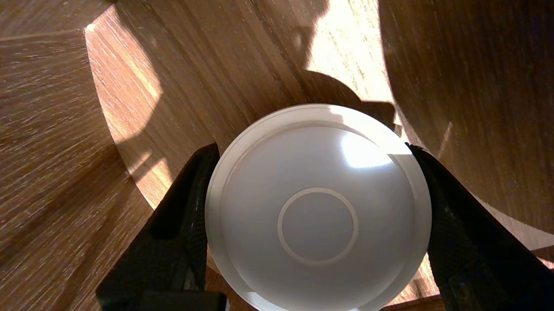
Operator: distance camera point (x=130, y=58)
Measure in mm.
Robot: 131
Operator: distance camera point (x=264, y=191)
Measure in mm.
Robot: 83
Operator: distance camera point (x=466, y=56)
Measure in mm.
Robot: 116
